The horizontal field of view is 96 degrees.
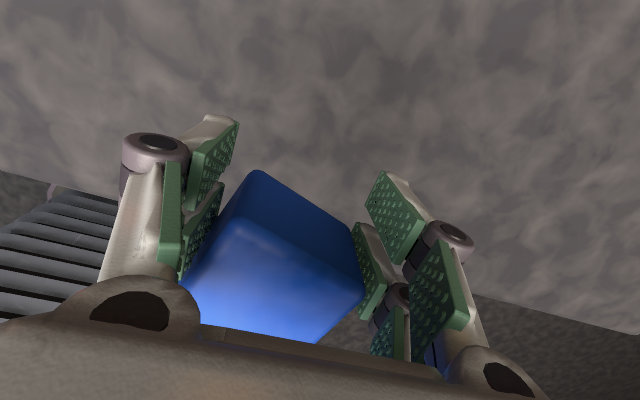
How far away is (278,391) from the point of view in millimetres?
31

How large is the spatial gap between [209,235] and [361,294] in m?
0.07

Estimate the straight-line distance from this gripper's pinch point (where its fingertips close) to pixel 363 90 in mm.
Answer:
191

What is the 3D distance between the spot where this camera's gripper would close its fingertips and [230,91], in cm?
19.1

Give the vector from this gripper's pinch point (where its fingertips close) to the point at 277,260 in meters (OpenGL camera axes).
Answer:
(-0.004, -0.017, 0.030)

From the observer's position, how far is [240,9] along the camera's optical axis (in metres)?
0.24

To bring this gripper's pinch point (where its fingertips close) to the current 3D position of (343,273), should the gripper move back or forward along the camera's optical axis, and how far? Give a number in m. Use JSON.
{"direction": "back", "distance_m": 0.020}

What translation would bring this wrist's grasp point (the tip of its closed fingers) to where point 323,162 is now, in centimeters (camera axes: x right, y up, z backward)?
(1.4, 4.4, -17.9)

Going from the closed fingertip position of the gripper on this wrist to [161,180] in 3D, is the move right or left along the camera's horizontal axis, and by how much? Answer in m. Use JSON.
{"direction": "left", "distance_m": 0.025}

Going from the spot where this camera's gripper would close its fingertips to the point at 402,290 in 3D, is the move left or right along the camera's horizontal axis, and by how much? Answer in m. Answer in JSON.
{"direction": "right", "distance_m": 0.041}

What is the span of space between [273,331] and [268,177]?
64mm

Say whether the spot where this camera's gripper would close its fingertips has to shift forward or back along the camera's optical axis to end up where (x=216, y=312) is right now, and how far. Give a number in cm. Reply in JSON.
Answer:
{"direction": "back", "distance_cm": 2.0}

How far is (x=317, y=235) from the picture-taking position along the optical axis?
0.12 metres

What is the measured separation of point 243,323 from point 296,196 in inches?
2.25

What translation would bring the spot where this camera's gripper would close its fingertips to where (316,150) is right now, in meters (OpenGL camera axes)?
(0.007, 0.055, -0.173)

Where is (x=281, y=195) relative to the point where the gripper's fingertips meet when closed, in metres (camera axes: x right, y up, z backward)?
(-0.006, 0.006, 0.003)

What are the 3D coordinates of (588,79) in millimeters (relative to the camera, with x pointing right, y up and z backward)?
(263, 118, -285)

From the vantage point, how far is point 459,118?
0.968ft

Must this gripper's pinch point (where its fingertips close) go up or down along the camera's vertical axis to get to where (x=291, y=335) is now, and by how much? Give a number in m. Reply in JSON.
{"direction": "down", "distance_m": 0.050}

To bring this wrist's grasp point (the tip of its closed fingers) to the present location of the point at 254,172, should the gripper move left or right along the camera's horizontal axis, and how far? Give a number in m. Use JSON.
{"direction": "left", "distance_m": 0.019}
